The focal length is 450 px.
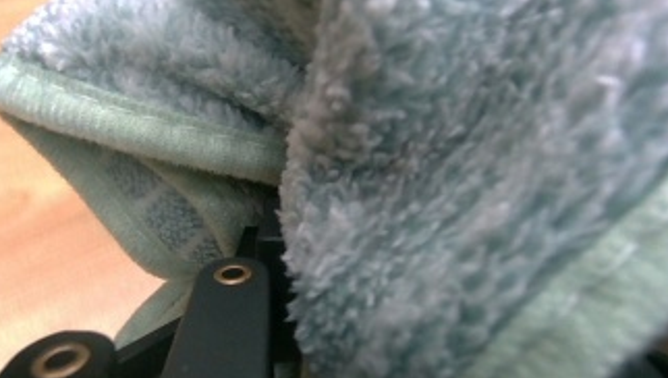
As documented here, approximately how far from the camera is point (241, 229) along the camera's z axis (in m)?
0.107

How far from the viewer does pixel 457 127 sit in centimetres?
6.4

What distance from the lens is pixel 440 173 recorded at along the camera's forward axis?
6.6 cm

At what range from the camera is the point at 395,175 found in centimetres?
7.2

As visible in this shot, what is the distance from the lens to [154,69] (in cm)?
8.3

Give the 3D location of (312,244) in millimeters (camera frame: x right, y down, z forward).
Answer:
(-4, 10, 80)

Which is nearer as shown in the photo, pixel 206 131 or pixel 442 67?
pixel 442 67

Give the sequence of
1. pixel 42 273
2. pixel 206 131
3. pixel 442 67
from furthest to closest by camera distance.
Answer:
pixel 42 273, pixel 206 131, pixel 442 67

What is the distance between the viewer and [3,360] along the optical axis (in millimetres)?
140

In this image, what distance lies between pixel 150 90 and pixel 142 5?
1.5 centimetres

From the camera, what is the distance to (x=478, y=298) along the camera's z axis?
0.055m

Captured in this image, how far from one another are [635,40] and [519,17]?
1.4 centimetres

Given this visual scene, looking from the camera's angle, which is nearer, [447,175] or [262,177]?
[447,175]

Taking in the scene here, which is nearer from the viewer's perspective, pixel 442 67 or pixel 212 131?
pixel 442 67

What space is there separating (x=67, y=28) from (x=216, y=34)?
1.09 inches

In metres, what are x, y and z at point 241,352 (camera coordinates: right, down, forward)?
(-0.013, 0.023, 0.063)

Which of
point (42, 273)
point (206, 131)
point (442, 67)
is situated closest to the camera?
point (442, 67)

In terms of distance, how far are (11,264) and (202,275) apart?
0.410 ft

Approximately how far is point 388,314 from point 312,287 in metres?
0.017

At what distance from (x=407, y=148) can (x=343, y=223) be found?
1.7 centimetres

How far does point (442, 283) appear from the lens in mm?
60

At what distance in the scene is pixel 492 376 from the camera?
5.4cm

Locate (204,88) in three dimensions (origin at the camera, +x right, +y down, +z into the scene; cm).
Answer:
(-2.5, -2.0, 8.7)
